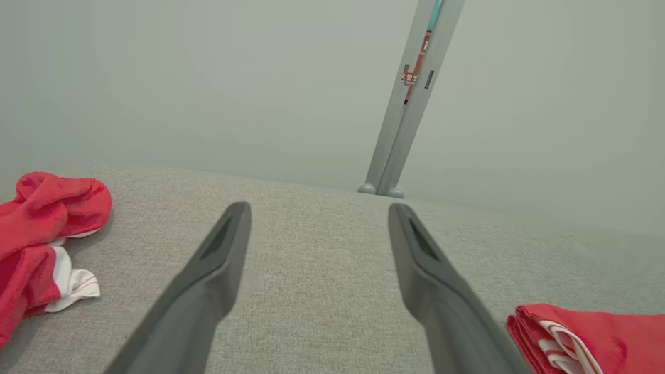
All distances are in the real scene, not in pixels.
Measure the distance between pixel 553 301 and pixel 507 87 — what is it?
19.99 inches

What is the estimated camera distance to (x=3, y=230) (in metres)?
0.18

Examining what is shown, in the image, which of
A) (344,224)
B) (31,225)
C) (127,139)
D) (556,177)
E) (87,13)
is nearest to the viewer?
(31,225)

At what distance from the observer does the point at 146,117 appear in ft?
2.18

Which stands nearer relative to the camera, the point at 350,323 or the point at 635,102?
the point at 350,323

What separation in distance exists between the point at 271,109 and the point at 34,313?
541 mm

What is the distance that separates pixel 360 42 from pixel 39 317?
61.0cm

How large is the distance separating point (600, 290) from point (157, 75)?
733 mm

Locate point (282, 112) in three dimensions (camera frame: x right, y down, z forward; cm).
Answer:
(-10.0, -14.8, 69.0)

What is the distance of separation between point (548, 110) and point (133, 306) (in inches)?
32.09

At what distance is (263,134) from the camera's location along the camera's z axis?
70.7 centimetres

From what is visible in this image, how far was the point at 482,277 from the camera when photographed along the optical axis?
13.36 inches

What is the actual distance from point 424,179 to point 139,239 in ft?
2.09

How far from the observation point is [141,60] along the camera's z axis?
24.25 inches

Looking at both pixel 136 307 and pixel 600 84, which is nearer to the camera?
pixel 136 307

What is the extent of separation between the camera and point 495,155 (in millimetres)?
783

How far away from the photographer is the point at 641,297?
1.246ft

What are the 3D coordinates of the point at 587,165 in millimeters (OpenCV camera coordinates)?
(576, -49, 817)

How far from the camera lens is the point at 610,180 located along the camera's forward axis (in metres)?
0.84

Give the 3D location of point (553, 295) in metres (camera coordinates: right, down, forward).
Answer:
(0.212, 0.104, 0.342)

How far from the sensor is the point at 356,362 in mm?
227

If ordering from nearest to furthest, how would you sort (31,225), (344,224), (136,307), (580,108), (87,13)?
(31,225)
(136,307)
(344,224)
(87,13)
(580,108)

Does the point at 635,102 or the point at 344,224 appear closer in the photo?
the point at 344,224
